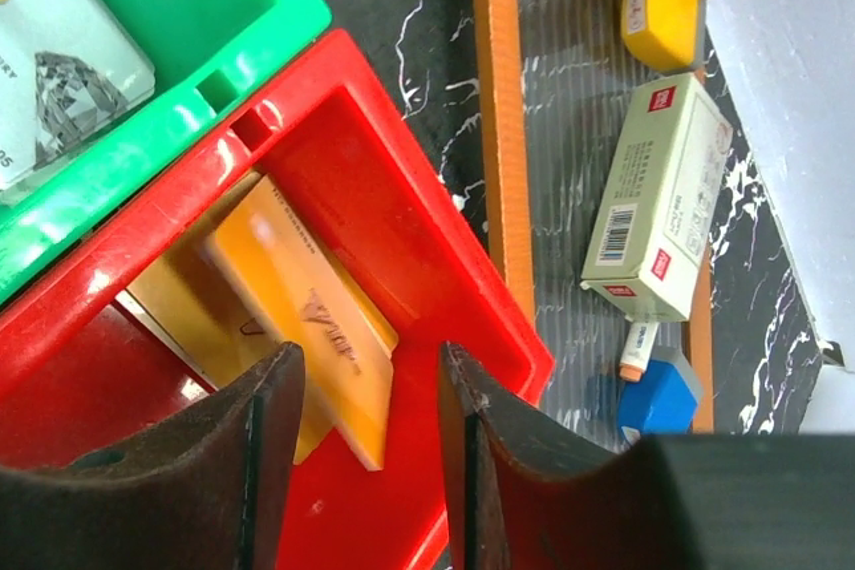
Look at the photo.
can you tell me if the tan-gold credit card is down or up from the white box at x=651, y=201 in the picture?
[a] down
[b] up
a
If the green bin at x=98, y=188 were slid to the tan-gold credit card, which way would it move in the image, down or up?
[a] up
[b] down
b
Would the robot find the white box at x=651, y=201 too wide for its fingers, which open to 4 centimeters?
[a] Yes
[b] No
a
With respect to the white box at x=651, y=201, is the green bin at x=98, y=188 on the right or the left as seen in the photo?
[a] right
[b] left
b
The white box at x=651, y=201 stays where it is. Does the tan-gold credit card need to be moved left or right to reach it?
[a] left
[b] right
b
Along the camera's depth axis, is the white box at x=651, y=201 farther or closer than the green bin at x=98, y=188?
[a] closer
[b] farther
b
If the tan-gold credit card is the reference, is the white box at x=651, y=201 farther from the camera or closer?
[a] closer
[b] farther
b
